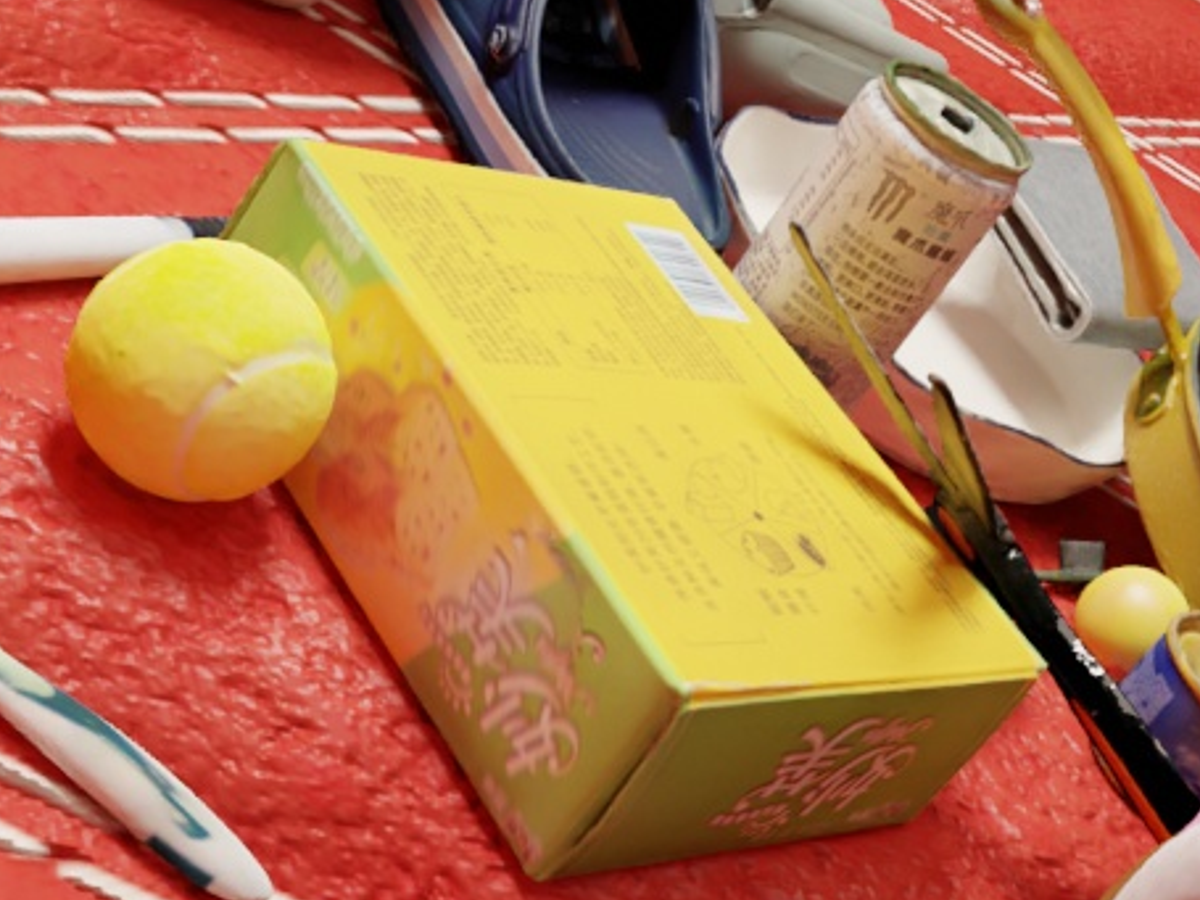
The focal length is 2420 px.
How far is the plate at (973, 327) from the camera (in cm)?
94.0
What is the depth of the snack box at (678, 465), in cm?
66.9
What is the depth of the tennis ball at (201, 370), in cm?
60.3
